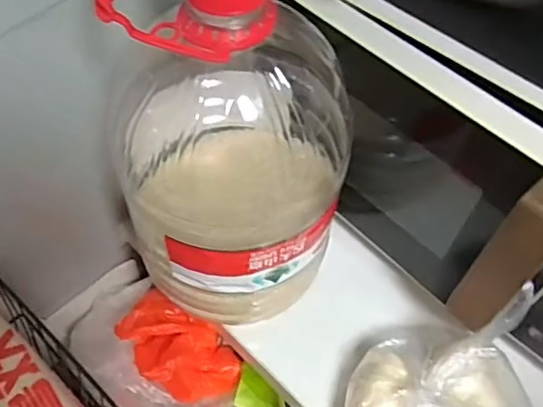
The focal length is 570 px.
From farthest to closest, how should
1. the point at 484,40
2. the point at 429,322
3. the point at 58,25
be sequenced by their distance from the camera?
the point at 429,322, the point at 484,40, the point at 58,25

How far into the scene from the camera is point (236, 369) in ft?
2.438

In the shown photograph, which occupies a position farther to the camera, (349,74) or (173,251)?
(349,74)

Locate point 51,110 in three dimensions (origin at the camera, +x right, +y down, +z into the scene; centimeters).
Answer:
(-22.5, -9.5, 56.3)

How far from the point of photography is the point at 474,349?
1.921 feet

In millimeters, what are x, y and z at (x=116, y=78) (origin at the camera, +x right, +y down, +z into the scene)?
(-160, -128, 574)

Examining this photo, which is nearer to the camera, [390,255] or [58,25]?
[58,25]

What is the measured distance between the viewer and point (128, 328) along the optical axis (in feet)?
2.299

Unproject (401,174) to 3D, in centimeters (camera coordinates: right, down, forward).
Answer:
(15.6, -3.4, 71.5)

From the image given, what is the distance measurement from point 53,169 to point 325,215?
0.991 ft

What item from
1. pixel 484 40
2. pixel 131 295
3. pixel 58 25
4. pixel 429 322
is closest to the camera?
pixel 58 25

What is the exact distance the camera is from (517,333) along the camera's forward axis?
0.647 meters

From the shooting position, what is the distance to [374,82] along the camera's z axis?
632mm

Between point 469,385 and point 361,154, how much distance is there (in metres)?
0.291

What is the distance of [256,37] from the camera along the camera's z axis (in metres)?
0.426

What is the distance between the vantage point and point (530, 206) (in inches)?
17.73

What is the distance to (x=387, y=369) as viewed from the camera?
606mm

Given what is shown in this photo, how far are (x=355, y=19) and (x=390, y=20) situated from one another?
33 millimetres

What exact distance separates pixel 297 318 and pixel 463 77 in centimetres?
38.0

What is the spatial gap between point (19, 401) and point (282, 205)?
308 mm

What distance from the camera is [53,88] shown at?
1.804 ft

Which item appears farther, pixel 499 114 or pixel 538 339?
pixel 538 339

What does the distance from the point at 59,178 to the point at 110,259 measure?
0.680 feet
